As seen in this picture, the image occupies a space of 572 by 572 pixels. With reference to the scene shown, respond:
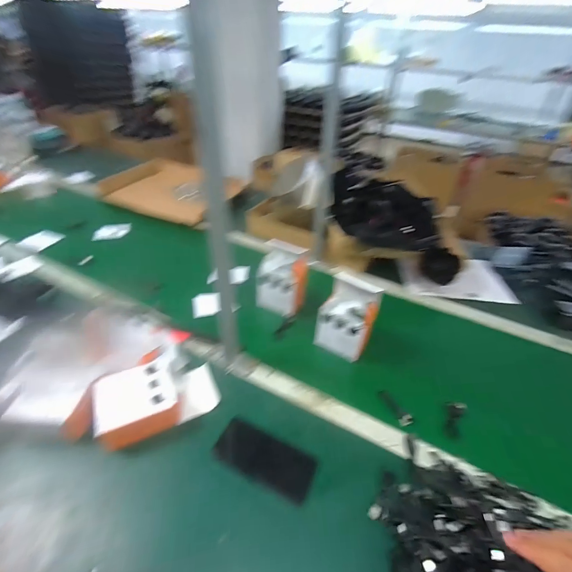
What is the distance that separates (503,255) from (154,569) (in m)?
1.143

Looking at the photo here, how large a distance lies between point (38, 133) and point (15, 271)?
3.320 feet

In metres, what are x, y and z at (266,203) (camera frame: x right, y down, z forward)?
(-0.064, -0.267, 0.988)

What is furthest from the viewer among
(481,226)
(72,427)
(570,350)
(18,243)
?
(481,226)

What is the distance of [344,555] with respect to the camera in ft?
1.360

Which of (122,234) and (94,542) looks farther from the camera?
(122,234)

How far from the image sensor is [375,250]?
2.754ft

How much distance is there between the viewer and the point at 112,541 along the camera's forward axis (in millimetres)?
393

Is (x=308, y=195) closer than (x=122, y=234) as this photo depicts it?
Yes

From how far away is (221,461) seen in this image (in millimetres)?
477

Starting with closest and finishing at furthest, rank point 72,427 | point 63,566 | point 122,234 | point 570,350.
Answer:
point 63,566
point 72,427
point 570,350
point 122,234

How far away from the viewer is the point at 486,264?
0.938m

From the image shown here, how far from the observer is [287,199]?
96.8 cm

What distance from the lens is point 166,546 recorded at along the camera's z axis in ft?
1.295

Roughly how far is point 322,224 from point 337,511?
2.144 feet

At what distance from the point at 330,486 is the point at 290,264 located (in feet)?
1.416

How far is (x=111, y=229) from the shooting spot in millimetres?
1007

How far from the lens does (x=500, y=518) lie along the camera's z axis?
1.362 ft

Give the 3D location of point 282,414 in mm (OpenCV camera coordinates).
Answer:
(-6, 226, 541)

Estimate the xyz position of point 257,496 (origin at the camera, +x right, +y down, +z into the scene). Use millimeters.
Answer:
(-42, 312, 454)

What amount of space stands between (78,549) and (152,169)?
1.262 metres

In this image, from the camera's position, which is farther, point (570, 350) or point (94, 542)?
point (570, 350)

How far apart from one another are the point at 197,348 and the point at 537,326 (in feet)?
2.997
